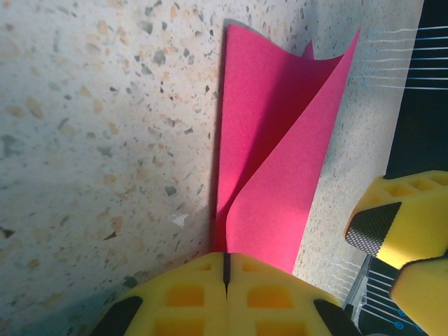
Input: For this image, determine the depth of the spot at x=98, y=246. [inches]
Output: 2.5 inches
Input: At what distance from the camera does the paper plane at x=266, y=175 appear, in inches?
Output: 4.2 inches
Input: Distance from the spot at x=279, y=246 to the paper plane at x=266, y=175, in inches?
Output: 1.7 inches
